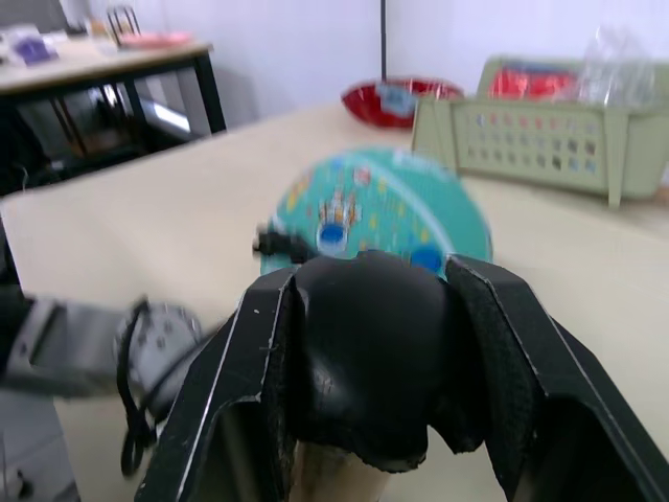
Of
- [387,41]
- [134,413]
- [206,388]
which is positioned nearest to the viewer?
[206,388]

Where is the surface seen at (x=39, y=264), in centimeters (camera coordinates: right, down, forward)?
(-36.4, 2.3, 49.5)

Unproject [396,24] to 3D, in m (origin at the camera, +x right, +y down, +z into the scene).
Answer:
(0.142, -0.518, 0.954)

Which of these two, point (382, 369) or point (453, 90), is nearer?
point (382, 369)

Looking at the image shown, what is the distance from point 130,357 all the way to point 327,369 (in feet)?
0.790

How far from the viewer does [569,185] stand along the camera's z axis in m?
0.499

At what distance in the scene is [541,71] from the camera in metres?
0.622

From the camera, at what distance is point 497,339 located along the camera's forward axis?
67 mm

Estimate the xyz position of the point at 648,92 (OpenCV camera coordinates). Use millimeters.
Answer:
(359, -176, 465)

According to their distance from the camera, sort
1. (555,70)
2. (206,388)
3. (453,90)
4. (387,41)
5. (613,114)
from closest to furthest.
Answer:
1. (206,388)
2. (613,114)
3. (555,70)
4. (453,90)
5. (387,41)

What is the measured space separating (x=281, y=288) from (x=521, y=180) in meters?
0.558

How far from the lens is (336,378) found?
0.221 feet

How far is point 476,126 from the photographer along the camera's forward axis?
1.754 feet

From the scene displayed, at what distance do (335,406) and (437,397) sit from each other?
0.056 feet

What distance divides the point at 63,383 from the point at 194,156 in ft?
1.803

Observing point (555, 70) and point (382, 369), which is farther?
point (555, 70)

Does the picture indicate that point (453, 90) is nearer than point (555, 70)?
No

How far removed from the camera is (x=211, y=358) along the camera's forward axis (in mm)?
63

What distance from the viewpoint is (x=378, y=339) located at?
0.070 meters

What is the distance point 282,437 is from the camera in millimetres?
64

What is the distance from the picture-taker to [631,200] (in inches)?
19.33

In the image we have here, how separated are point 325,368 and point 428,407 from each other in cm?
1.8

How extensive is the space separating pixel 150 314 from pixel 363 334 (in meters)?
0.250
